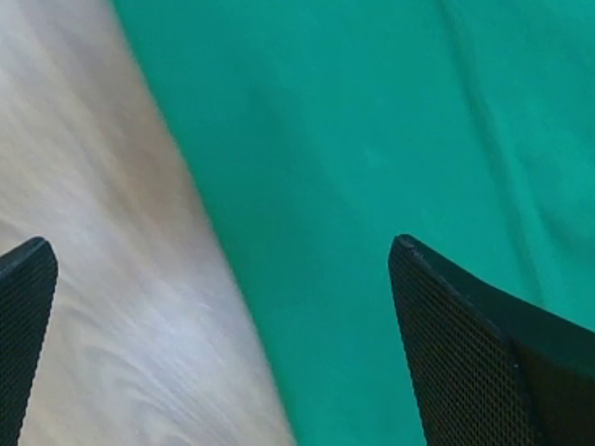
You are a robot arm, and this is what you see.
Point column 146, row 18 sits 20.4 centimeters from the camera.
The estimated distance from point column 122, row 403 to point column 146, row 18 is 14.4 centimeters.
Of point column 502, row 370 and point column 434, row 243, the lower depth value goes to point column 502, row 370.
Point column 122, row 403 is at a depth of 24.4 centimeters.
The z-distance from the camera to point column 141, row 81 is 21.3 centimeters.
